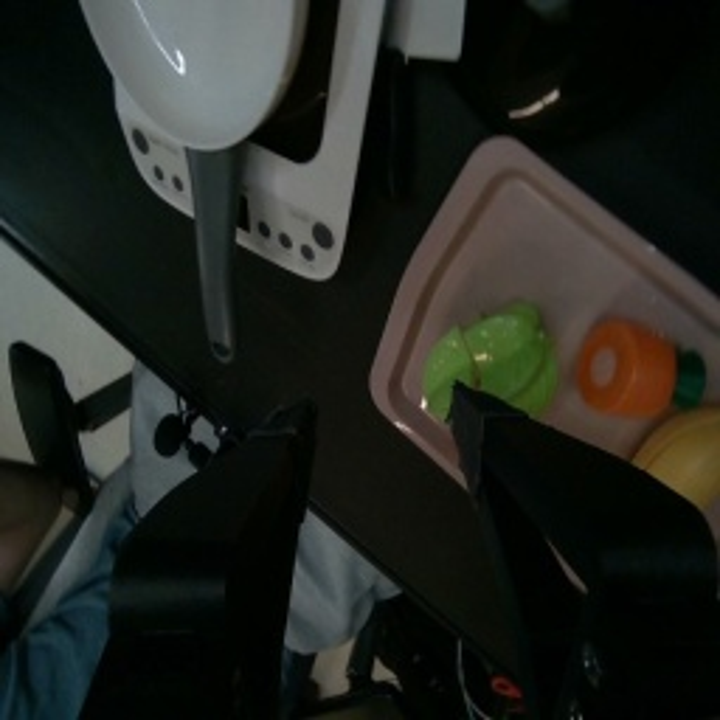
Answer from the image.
[request] At what distance from the camera does pixel (437, 541) appear, in millimetres? Answer in a sentence.
[reply] Seen from the camera, pixel (437, 541) lies at a depth of 339 millimetres.
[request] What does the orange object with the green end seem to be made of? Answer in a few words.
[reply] Smooth, shiny plastic
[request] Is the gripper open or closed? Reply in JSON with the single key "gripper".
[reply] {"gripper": "open"}
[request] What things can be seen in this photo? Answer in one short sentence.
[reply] There is a white pan with a grey handle on a white appliance, a tray of toy food, a dark table and part of a seated person.
